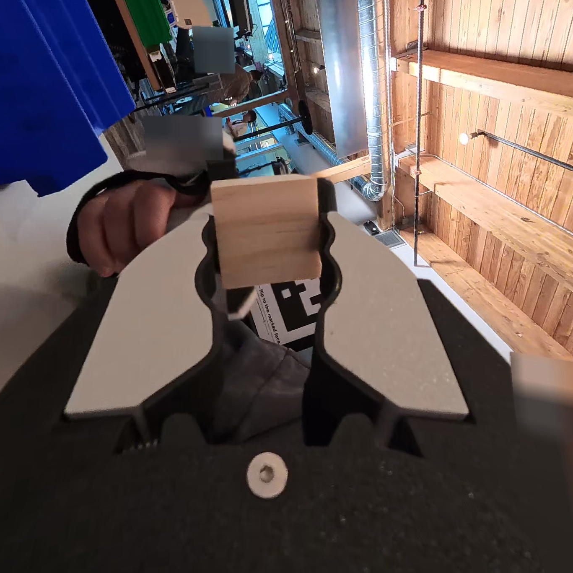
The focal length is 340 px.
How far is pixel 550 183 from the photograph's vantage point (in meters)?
2.944

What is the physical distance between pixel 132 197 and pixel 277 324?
0.612m

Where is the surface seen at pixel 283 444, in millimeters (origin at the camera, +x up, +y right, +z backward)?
(-176, -5, -420)

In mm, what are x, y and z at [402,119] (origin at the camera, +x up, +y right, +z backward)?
(2229, 1517, -4241)

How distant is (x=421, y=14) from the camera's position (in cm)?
274.9

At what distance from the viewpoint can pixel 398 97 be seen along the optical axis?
4.080m

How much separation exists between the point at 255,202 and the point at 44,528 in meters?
0.095

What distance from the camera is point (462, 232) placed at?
4.403 meters

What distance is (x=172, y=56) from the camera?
1.757 meters

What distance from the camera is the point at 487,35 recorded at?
2826mm

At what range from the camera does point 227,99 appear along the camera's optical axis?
3653 millimetres

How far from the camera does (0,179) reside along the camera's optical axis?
272 millimetres

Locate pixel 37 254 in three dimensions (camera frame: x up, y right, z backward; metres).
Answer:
(0.032, -0.237, -0.309)

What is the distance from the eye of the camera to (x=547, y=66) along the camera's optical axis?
2495mm

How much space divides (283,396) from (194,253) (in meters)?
0.380

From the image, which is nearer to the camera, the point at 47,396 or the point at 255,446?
the point at 47,396

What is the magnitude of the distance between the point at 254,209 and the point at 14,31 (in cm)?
25.0

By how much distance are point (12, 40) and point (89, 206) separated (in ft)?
0.430
